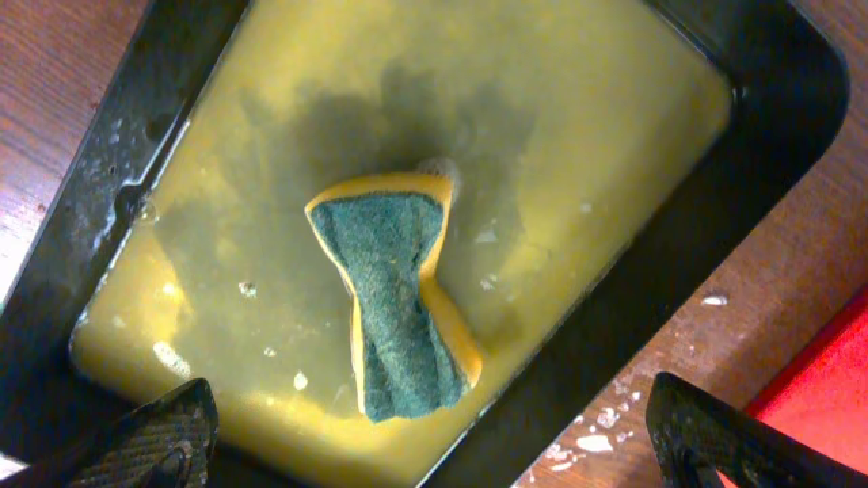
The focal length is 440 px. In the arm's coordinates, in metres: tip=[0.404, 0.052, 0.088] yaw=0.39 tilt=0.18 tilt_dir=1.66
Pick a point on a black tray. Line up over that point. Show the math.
Black tray: pixel (754, 35)
Going straight down, the gripper lands at: (422, 287)
Offset right in the picture ≈ 0.109 m
Offset up in the picture ≈ 0.087 m
Picture right, in the arm's axes = (cos(yaw), sin(yaw)) = (cos(0.39), sin(0.39)) = (0.925, 0.380)
Picture up, in the arm's axes = (-sin(yaw), cos(yaw)) = (-0.380, 0.925)
Move = offset right × picture right + offset up × picture up = 0.109 × (0.925, 0.380) + 0.087 × (-0.380, 0.925) = (0.068, 0.122) m
New position = tip + move = (0.404, 0.052) + (0.068, 0.122) = (0.472, 0.174) m
Length of the move = √(0.068² + 0.122²) = 0.140 m
Lined up to begin with (within 0.02 m)? 0.140 ≥ 0.02, so no
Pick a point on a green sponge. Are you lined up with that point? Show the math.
Green sponge: pixel (377, 217)
Going straight down, the gripper lands at: (422, 287)
Offset right in the picture ≈ -0.015 m
Offset up in the picture ≈ 0.027 m
Picture right, in the arm's axes = (cos(yaw), sin(yaw)) = (cos(0.39), sin(0.39)) = (0.925, 0.380)
Picture up, in the arm's axes = (-sin(yaw), cos(yaw)) = (-0.380, 0.925)
Move = offset right × picture right + offset up × picture up = -0.015 × (0.925, 0.380) + 0.027 × (-0.380, 0.925) = (-0.024, 0.019) m
New position = tip + move = (0.404, 0.052) + (-0.024, 0.019) = (0.380, 0.071) m
Length of the move = √((-0.024)² + 0.019²) = 0.031 m
Lined up (within 0.02 m)? 0.031 ≥ 0.02, so no
